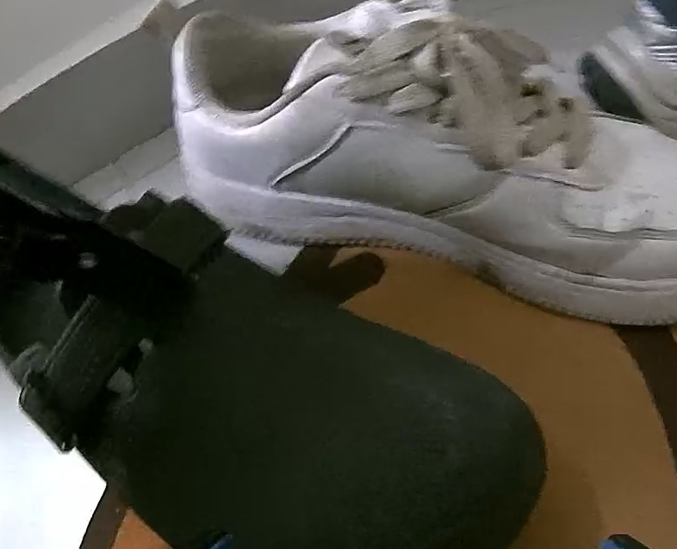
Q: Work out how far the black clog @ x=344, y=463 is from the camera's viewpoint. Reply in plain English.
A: About 19.0 centimetres.
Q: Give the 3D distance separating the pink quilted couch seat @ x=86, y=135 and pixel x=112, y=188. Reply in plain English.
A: I can't see the pink quilted couch seat here.
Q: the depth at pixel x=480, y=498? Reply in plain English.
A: The camera is 17.9 centimetres from pixel x=480, y=498.
